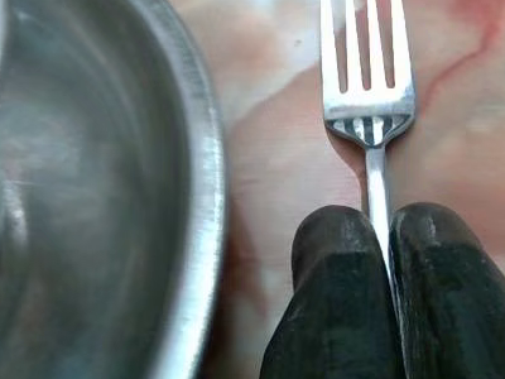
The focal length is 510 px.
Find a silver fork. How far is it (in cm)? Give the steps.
Position in the image: (370, 116)
Edges: (324, 121), (413, 117)
Span in pixels = sqrt((413 - 324)^2 + (121 - 117)^2) = 89 px
True span ≈ 2.1 cm
Depth = focal length * true span / span in pixels = 510 * 2.1 / 89 = 12.0 cm
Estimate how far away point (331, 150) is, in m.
0.122
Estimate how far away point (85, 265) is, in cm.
10.2
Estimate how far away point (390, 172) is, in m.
0.119
